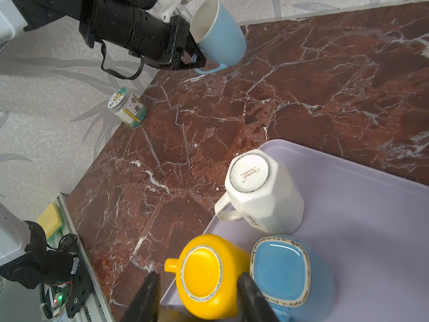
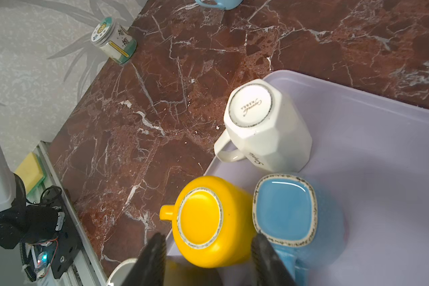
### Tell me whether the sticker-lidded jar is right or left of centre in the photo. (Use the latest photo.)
left

